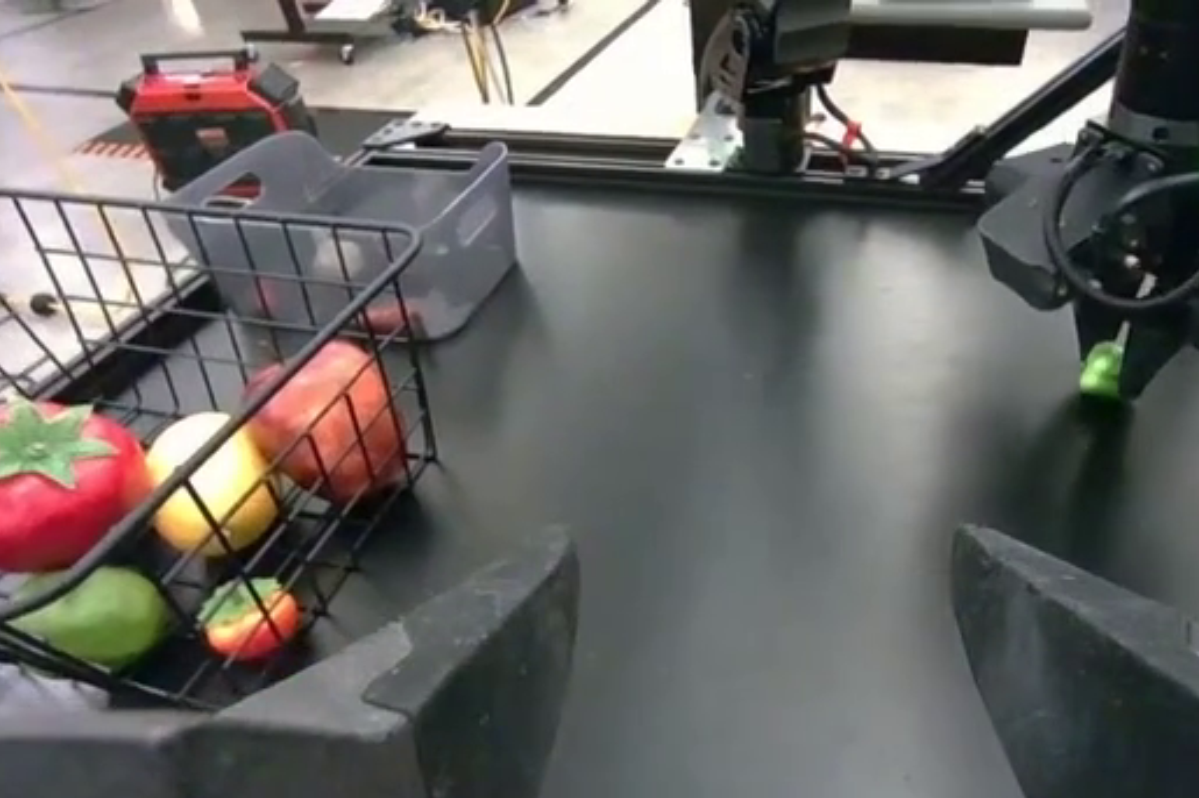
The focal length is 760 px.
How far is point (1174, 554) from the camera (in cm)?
34.4
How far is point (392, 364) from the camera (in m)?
0.481
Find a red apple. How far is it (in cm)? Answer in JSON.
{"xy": [338, 466], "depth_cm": 34.8}
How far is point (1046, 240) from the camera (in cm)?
32.0
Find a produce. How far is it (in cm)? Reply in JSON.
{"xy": [50, 480], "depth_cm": 28.7}
